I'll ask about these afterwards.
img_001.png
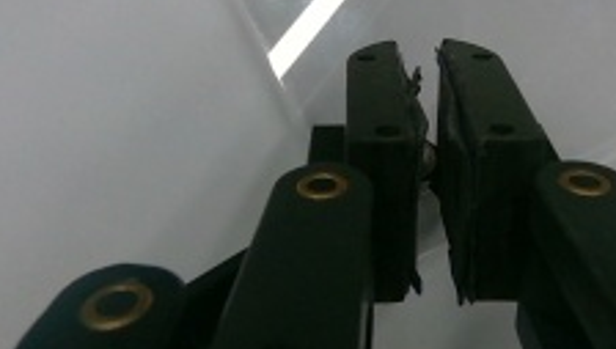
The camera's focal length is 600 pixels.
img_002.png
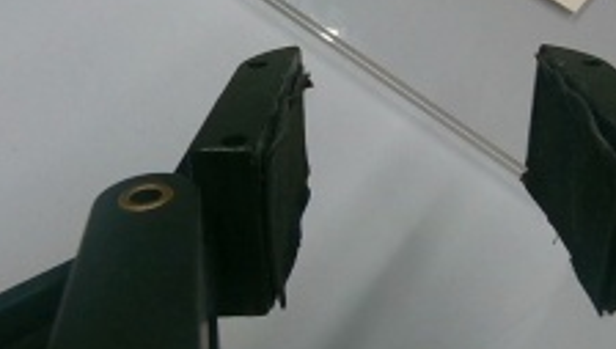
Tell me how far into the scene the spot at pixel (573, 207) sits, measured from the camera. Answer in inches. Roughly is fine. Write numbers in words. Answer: three inches
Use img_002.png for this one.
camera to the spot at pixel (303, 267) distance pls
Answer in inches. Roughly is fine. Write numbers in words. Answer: six inches
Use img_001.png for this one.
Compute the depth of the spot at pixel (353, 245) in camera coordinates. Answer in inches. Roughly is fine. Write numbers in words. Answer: three inches
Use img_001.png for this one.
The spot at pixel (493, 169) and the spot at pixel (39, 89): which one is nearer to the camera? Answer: the spot at pixel (493, 169)
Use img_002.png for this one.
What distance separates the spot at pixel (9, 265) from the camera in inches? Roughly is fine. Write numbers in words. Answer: six inches
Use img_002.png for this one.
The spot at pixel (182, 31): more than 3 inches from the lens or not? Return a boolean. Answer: true
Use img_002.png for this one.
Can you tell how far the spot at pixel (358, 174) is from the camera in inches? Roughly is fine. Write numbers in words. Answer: six inches
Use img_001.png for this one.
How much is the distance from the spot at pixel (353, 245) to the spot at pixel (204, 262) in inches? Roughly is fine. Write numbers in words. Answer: two inches
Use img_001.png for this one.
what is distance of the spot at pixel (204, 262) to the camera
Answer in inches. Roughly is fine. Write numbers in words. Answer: five inches
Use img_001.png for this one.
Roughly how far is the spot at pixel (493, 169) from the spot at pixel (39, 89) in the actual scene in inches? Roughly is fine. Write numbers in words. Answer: four inches
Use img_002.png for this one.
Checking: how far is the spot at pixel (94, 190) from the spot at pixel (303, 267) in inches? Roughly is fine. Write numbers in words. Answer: two inches
